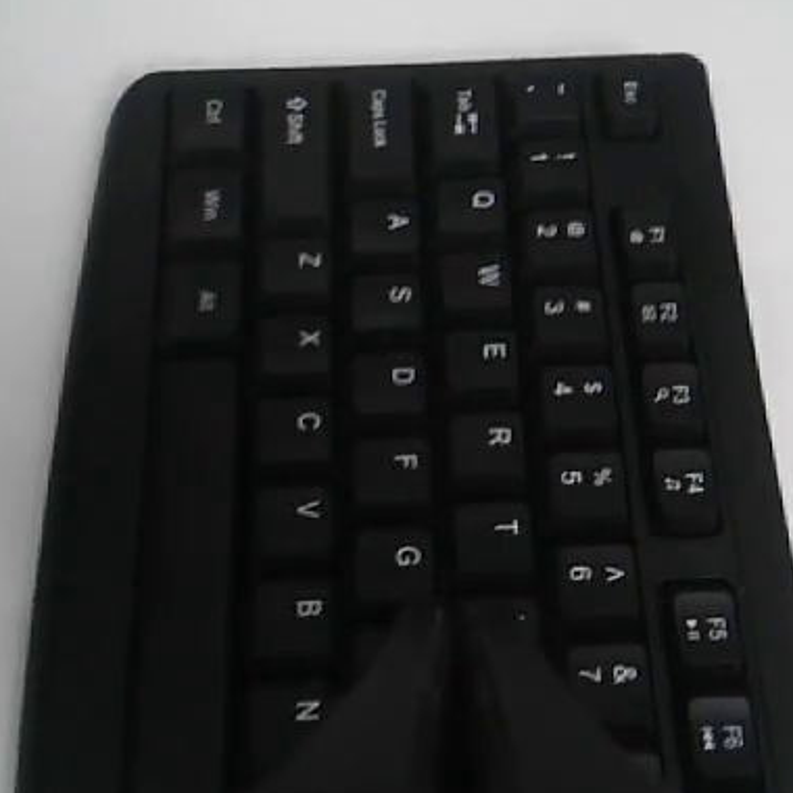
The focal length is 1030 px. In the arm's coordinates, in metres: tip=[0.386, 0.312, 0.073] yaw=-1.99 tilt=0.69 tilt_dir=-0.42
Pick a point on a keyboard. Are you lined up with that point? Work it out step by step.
Keyboard: pixel (410, 339)
Going straight down, the gripper lands at: (438, 758)
Error right in the picture ≈ -0.007 m
Error up in the picture ≈ 0.082 m
Picture right, in the arm's axes = (cos(yaw), sin(yaw)) = (cos(-1.99), sin(-1.99)) = (-0.407, -0.913)
Picture up, in the arm's axes = (-sin(yaw), cos(yaw)) = (0.913, -0.407)
Move = error right * picture right + error up * picture up = -0.007 * (-0.407, -0.913) + 0.082 * (0.913, -0.407) = (0.078, -0.027) m
Goal = tip + move = (0.386, 0.312) + (0.078, -0.027) = (0.464, 0.285) m
Length of the move = sqrt(0.078^2 + (-0.027)^2) = 0.083 m
Lined up (within 0.02 m)? 0.083 >= 0.02, so no
